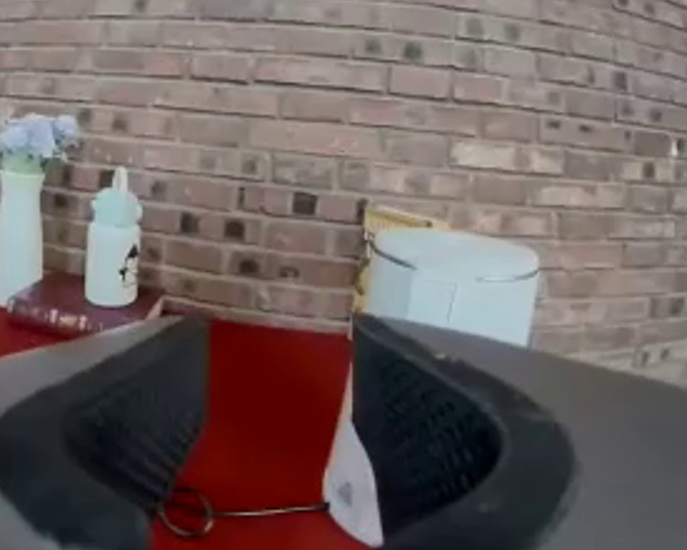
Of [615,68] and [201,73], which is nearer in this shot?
[201,73]

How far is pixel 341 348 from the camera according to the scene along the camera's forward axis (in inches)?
26.82

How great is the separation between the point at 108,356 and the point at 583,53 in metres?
0.872

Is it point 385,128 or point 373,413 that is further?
point 385,128

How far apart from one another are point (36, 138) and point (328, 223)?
52.5 cm

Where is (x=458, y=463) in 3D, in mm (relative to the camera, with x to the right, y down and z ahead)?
(26, 43, 89)

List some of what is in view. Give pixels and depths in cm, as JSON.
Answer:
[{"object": "kettle", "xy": [453, 283], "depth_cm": 26.5}]

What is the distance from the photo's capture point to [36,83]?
53.4 cm

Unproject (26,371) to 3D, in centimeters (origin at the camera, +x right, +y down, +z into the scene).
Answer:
(-6.2, 2.5, 6.5)

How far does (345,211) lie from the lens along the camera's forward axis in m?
0.666

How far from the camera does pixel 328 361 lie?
63.6cm

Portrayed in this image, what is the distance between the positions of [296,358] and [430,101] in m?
0.491

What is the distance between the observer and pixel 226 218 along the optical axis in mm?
653

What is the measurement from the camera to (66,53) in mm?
522

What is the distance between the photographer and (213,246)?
0.667m

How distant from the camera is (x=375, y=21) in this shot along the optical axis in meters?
0.565

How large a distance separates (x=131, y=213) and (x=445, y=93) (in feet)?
1.894

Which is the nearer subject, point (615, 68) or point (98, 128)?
point (98, 128)
